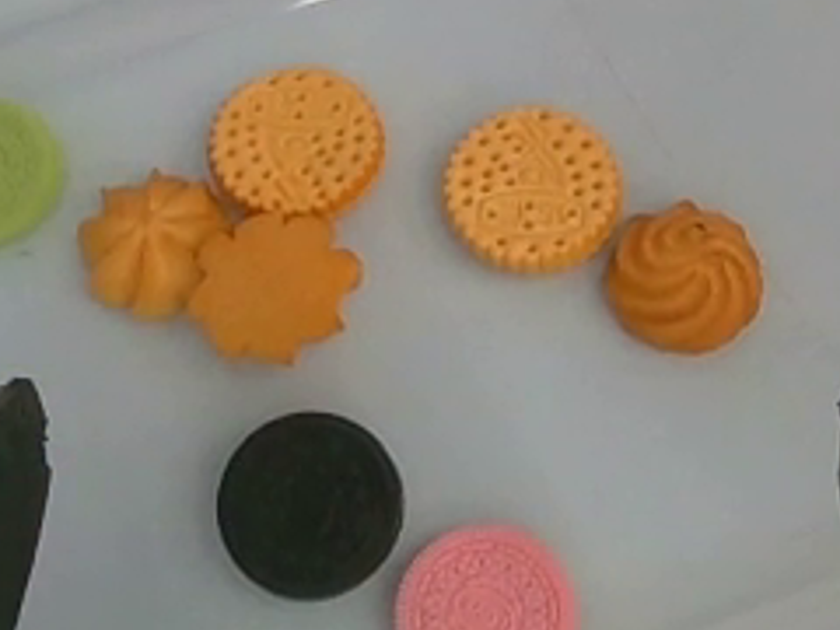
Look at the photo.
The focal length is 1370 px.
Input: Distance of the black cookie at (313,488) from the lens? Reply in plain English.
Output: I'd estimate 33.6 cm.
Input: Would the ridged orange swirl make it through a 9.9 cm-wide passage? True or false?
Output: true
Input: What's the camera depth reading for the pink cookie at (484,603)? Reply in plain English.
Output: Roughly 33.2 cm.
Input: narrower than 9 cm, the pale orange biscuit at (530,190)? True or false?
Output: true
